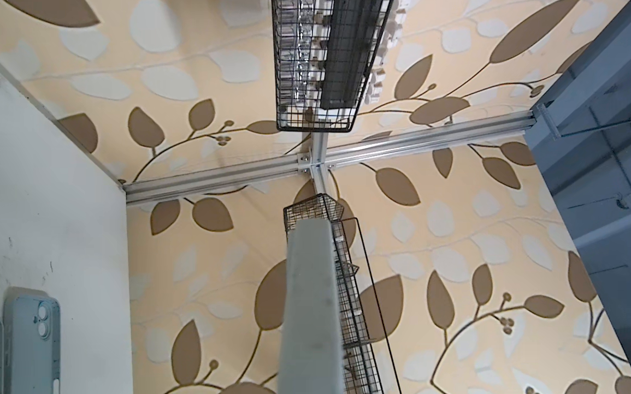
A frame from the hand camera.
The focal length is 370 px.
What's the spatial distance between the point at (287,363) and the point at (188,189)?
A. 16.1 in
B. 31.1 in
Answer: B
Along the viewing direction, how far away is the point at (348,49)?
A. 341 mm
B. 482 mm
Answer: A
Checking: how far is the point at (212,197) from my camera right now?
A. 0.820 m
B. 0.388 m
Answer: A
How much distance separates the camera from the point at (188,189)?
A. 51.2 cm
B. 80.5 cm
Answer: B
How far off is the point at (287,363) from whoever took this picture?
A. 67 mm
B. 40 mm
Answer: A
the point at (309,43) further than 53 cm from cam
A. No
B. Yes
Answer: A
